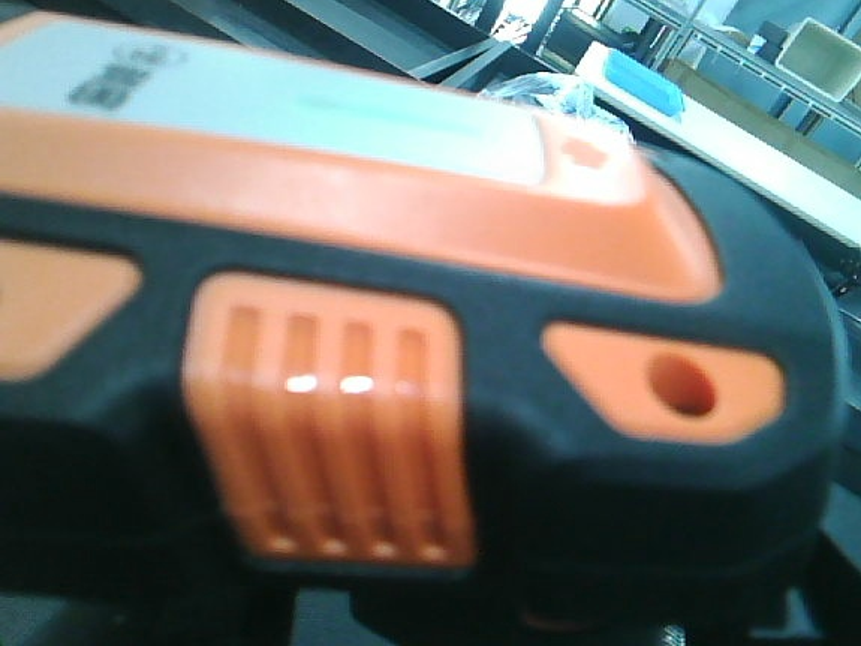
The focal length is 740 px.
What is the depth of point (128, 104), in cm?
7.0
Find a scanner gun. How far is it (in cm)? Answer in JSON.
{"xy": [421, 331], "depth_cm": 5.7}
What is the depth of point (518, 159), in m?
0.076
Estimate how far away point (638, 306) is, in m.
0.063
